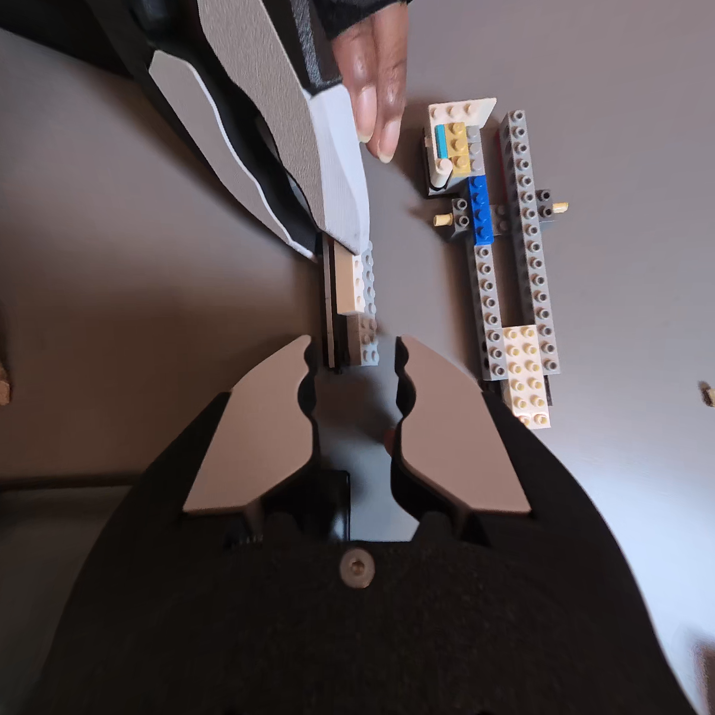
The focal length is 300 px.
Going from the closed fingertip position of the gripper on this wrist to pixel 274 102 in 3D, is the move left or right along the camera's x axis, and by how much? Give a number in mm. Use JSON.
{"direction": "left", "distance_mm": 25}

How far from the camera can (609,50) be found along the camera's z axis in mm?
160

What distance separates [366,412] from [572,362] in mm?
109

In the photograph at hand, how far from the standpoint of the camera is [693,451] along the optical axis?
0.494 feet

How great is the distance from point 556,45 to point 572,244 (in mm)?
108

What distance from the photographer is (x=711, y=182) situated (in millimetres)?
157

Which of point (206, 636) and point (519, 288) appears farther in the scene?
point (519, 288)

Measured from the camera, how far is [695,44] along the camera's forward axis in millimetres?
160

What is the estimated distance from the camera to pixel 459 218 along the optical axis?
14.4 cm

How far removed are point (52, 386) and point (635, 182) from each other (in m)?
0.320

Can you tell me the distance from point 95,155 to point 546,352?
25.0cm

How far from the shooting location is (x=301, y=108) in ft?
0.289

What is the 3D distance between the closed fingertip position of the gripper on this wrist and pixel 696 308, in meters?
0.175

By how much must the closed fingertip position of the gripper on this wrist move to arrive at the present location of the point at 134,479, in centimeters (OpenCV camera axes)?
(-11.2, 7.0, 0.7)

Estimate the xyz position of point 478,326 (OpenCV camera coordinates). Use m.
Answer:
(0.059, -0.015, 0.148)

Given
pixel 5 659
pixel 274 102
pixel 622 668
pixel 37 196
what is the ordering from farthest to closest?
pixel 37 196 > pixel 5 659 > pixel 274 102 > pixel 622 668

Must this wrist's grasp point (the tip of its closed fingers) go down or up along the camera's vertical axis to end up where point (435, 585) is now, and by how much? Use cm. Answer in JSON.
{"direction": "down", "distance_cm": 4.4}

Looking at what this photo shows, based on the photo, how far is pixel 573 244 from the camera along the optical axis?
156mm

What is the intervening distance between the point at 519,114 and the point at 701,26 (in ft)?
0.398

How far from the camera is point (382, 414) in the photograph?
0.501 ft

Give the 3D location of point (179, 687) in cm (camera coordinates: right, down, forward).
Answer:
(-2.3, 4.2, 3.8)

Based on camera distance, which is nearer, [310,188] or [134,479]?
[310,188]

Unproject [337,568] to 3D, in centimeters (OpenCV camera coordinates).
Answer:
(-0.3, 3.5, 5.0)

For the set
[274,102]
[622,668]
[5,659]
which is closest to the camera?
[622,668]

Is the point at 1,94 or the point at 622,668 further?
the point at 1,94

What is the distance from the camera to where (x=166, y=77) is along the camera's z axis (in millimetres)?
109

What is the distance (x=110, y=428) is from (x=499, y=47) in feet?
0.938
